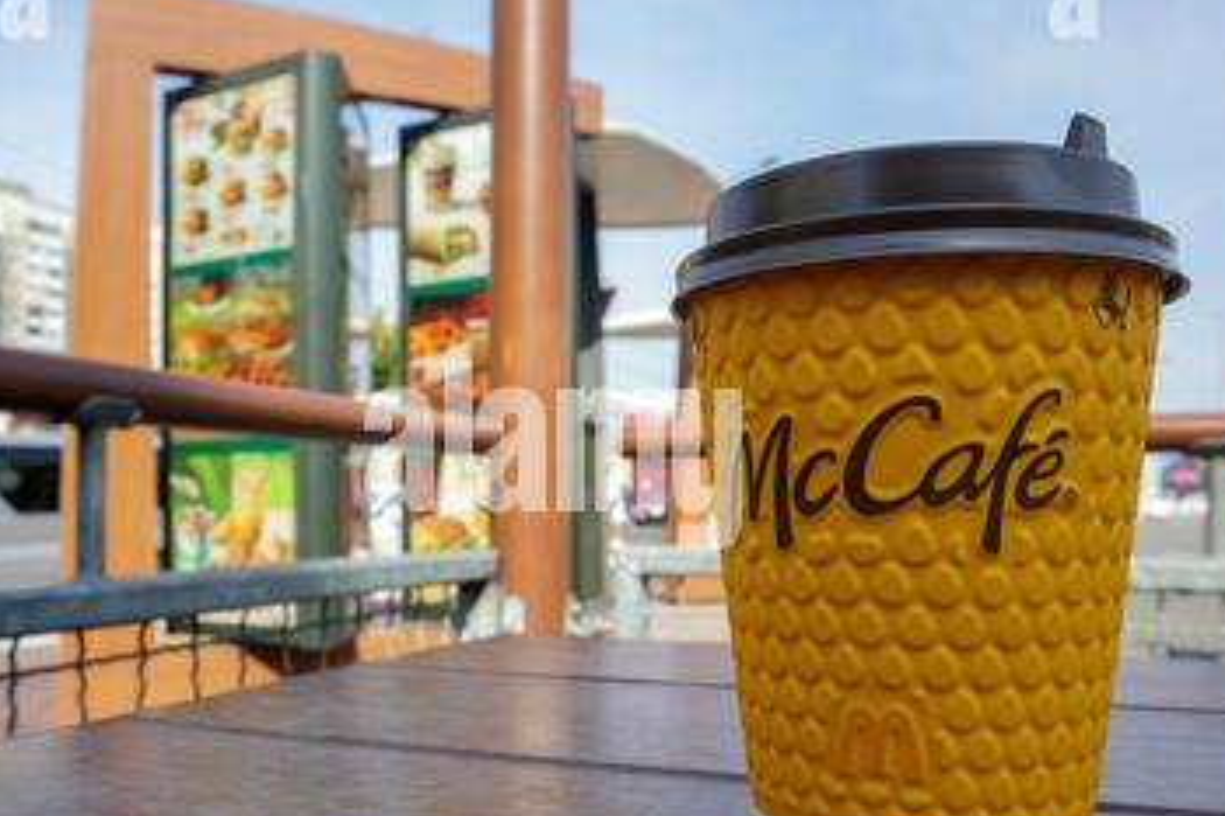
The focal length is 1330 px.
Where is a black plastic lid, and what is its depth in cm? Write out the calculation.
Position in the image: (932, 208)
Endpoints: (708, 225), (1135, 197)
Apparent span = √((1135 − 708)² + (225 − 197)²) = 428 px
True span ≈ 7.1 cm
Depth = focal length × true span ÷ apparent span = 1330 × 7.1 ÷ 428 = 22.1 cm
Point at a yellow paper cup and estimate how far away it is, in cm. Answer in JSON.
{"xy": [932, 499], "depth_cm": 22.2}
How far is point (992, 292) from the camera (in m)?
0.221
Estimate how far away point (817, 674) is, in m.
0.232
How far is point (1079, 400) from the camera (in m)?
0.223
